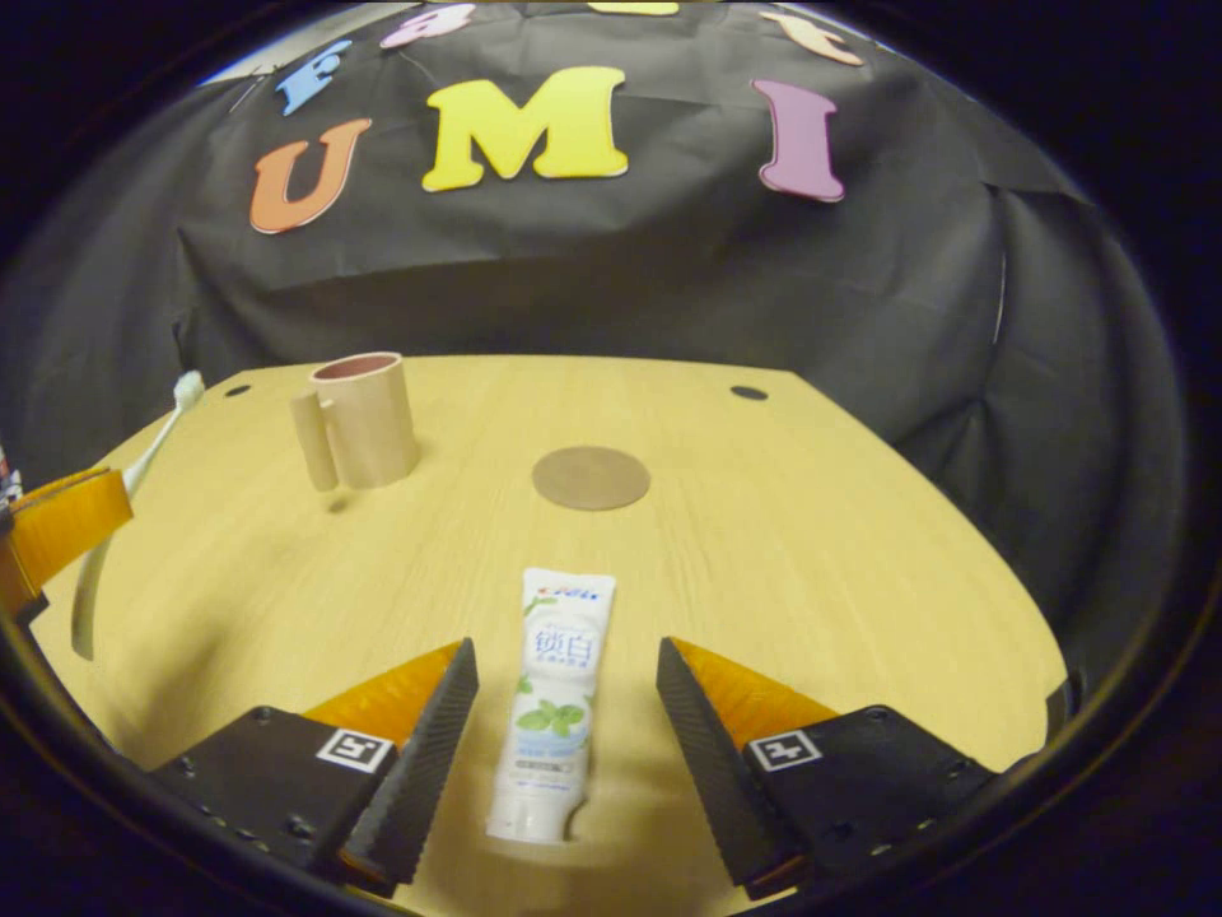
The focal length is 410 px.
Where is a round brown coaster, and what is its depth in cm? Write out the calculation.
Location: (591, 478)
Endpoints: (532, 478), (651, 478)
Size in the image = 651 - 532 = 119 px
Real size ~ 9.1 cm
Depth = focal length * real size / size in the image = 410 * 9.1 / 119 = 31.4 cm
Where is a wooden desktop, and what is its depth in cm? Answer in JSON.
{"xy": [774, 561], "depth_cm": 22.7}
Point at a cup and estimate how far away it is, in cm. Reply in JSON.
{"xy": [362, 419], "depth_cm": 25.3}
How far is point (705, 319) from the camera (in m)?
0.585
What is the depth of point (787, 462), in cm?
33.8
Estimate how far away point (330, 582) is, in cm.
20.0
